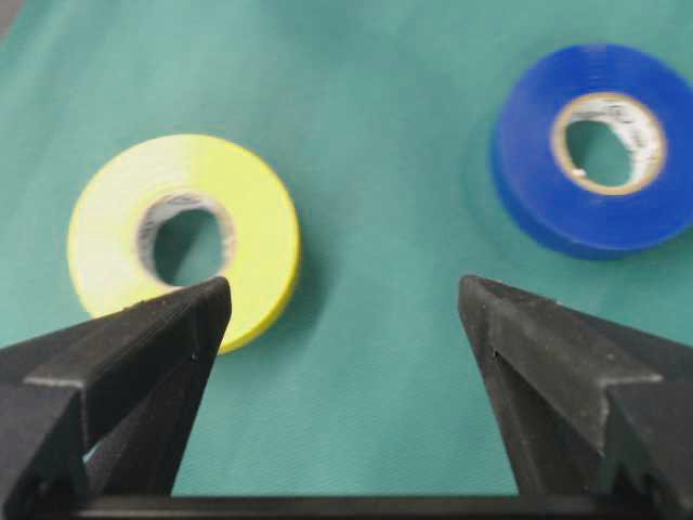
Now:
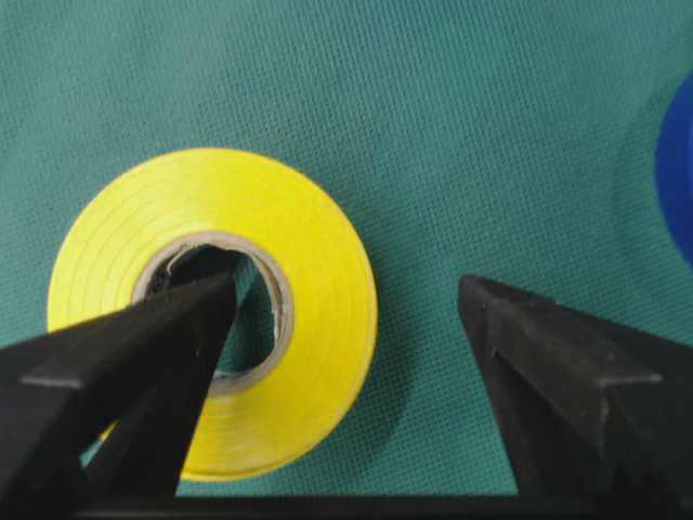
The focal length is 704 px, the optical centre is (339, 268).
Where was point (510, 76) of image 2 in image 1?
[391, 97]
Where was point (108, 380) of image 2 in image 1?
on the gripper
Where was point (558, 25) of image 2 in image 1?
[423, 67]
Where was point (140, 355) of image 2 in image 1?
on the gripper
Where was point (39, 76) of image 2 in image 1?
[73, 85]
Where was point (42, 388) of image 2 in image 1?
on the gripper
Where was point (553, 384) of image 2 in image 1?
on the gripper
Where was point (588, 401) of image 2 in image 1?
on the gripper
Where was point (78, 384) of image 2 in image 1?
on the gripper
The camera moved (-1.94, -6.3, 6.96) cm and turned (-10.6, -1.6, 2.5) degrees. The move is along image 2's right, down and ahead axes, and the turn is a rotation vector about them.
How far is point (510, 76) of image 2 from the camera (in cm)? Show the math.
Match in image 1: (391, 97)
Lens distortion: small
Corrected for the turn = (391, 97) rotated by (10.6, 1.6, -2.5) degrees = (404, -53)
Shift in y = -53 - 76 = -129 px
Pixels from centre = -53 - 268 = -321 px
Depth = (focal length · move down - pixels from centre · move ahead) / shift = (704 · (-6.3) - (-321) · 6.96) / (-129) = (-4435.2 - (-2234.16)) / (-129) = -2201.04 / (-129) = 17.1 cm
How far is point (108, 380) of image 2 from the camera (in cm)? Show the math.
Match in image 1: it moves with the camera, so can't triangulate
Depth ≈ 9.6 cm
